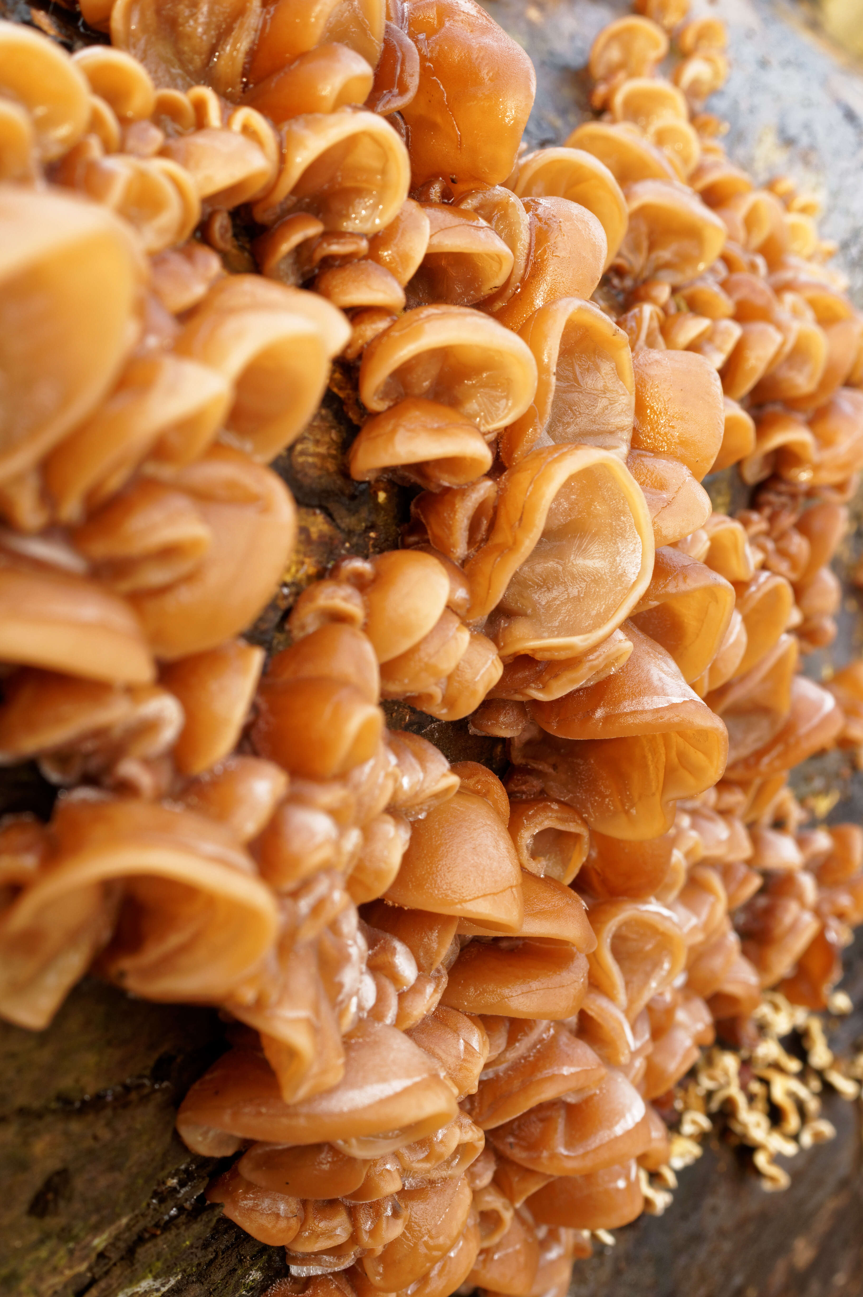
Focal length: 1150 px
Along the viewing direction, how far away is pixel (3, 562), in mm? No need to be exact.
140
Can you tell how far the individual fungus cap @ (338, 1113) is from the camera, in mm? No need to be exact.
172
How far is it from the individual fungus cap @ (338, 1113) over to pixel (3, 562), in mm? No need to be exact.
94
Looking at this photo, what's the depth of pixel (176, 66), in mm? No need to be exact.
185
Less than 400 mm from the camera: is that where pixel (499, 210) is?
Yes.
